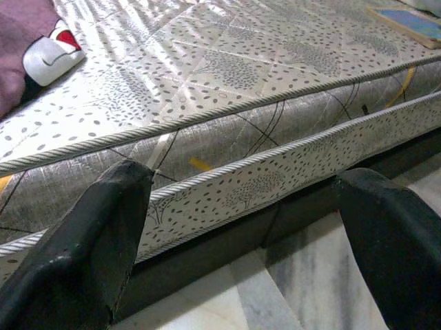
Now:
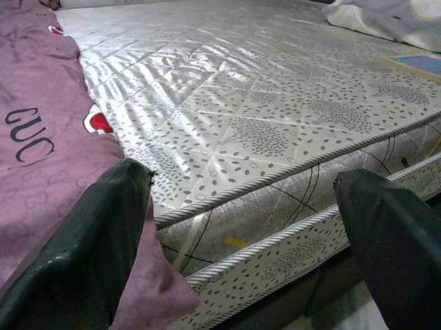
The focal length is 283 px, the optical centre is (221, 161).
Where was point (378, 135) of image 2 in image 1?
[344, 79]
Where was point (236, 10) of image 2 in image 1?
out of view
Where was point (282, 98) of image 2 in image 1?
[259, 36]
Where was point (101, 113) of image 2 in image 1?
[69, 32]
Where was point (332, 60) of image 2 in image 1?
[316, 5]
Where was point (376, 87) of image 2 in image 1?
[353, 36]
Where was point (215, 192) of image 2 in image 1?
[182, 115]
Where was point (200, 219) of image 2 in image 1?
[166, 138]
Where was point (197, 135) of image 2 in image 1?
[170, 63]
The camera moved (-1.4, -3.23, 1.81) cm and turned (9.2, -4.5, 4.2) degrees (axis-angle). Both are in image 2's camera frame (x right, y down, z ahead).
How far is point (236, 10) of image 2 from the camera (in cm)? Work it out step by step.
In image 1: out of view, so can't triangulate
Estimated depth ≈ 121.4 cm
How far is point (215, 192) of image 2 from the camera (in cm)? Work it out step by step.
In image 1: (182, 115)
Lens distortion: small
Without the rotation = (182, 115) rotated by (-9.2, 4.5, -4.2) degrees = (203, 163)
Disparity in y = 163 - 192 = -29 px
Pixels from centre = 163 - 161 = 2 px
Depth = (focal length · move down - pixels from centre · move ahead) / disparity = (283 · (-3.23) - 2 · 1.81) / (-29) = (-914.09 - 3.62) / (-29) = -917.71 / (-29) = 31.6 cm
